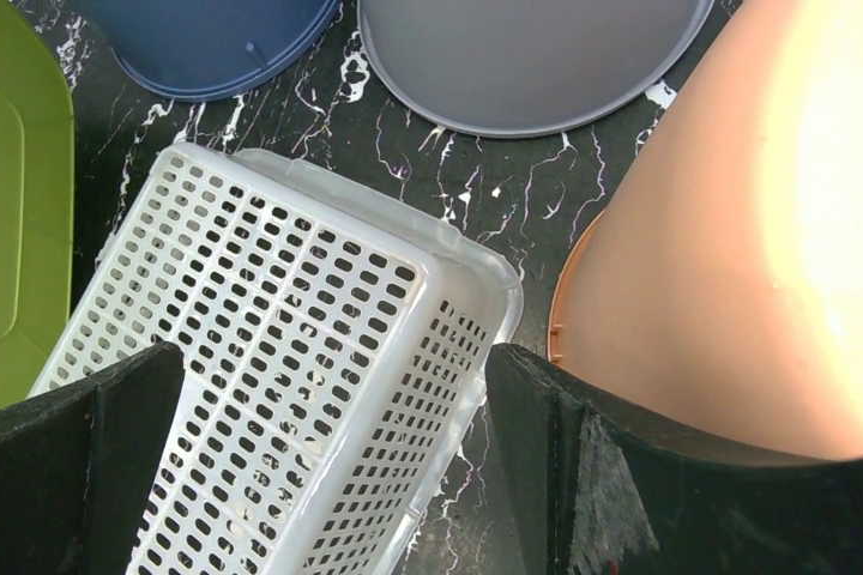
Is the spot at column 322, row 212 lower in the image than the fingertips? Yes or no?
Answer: no
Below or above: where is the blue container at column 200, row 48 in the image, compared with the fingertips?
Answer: above
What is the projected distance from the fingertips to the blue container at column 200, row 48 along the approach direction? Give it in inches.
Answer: 12.5
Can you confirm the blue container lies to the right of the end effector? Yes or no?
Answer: no
